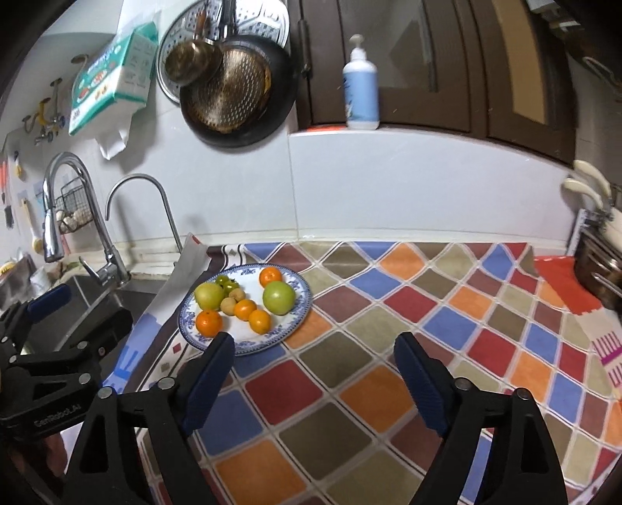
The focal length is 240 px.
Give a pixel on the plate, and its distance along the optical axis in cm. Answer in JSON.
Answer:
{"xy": [299, 307], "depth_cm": 34.7}

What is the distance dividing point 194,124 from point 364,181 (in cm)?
32.9

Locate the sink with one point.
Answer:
[93, 299]

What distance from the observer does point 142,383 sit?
236 millimetres

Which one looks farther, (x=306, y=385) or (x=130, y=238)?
(x=130, y=238)

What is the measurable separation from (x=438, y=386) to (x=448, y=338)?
25.9 cm

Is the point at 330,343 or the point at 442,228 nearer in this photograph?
the point at 330,343

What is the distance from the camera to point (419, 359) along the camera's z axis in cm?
8.5

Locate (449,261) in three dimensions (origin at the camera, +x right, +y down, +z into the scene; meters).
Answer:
(0.258, -0.011, 0.409)

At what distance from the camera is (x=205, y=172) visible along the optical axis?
0.422 m

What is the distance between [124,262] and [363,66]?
777 mm

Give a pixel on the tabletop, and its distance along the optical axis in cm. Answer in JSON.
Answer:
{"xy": [428, 311], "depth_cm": 32.9}

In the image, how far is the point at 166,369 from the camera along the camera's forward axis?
0.862ft

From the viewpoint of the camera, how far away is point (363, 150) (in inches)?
14.60

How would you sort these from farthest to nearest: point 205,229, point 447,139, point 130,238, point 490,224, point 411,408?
point 130,238 → point 205,229 → point 490,224 → point 447,139 → point 411,408

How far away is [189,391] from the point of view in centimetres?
6.6

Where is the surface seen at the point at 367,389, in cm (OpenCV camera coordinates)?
(5.9, 13.5, 23.5)

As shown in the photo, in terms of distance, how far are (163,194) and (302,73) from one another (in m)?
0.346

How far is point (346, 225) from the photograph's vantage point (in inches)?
17.76

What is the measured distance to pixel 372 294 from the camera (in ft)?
1.229
